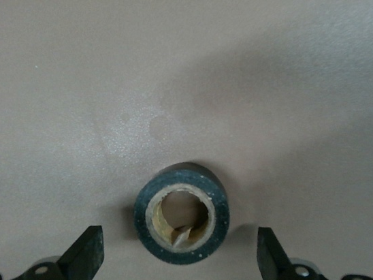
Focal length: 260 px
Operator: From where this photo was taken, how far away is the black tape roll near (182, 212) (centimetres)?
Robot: 15.5 cm
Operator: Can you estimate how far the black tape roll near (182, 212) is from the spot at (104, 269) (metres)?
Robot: 0.066 m
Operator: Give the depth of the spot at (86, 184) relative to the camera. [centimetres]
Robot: 16.3 cm
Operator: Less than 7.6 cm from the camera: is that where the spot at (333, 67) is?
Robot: no
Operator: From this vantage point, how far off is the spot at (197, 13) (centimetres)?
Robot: 14.2 cm
